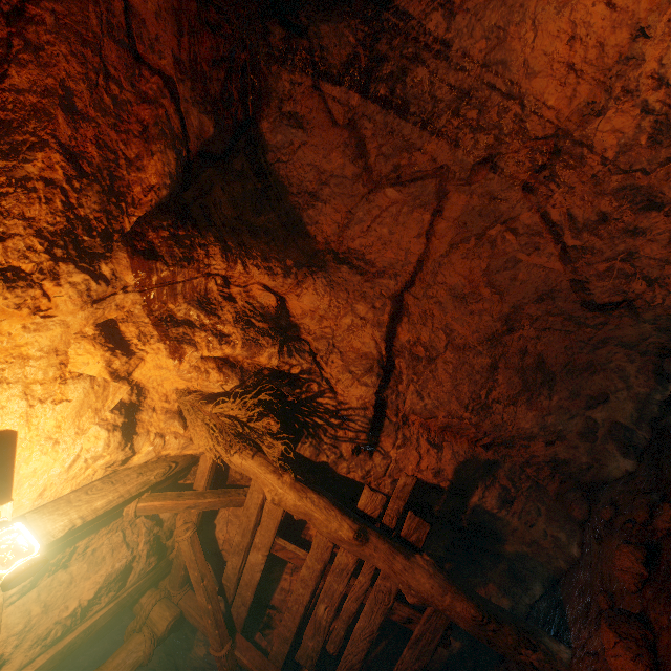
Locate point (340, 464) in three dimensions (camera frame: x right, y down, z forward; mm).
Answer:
(57, 1554, 4027)

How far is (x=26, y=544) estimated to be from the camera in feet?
8.73

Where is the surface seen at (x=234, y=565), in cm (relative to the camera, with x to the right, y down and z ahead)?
(-134, 304, 443)

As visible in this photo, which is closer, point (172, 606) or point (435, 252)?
point (435, 252)

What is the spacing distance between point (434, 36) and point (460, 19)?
0.24m

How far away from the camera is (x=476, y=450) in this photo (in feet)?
12.3

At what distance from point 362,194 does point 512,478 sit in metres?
3.51

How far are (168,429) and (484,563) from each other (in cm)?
399

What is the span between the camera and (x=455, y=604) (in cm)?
299

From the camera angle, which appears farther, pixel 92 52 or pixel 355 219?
pixel 355 219

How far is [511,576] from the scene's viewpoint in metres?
3.86

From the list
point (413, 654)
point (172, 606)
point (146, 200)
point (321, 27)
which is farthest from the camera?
point (172, 606)

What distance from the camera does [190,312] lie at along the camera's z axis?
3.53 meters

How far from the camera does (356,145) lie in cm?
351

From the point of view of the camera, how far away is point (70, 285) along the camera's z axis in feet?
8.49

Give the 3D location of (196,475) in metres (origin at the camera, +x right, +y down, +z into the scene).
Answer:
(-1.77, 1.79, 4.29)

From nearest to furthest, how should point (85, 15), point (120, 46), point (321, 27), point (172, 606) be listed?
1. point (85, 15)
2. point (120, 46)
3. point (321, 27)
4. point (172, 606)

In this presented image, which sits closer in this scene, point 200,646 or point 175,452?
point 175,452

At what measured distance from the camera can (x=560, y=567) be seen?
3484mm

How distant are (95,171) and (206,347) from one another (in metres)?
1.75

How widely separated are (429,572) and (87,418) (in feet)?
11.5

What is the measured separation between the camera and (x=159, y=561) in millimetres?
4520

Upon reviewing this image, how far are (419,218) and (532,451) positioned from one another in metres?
2.73
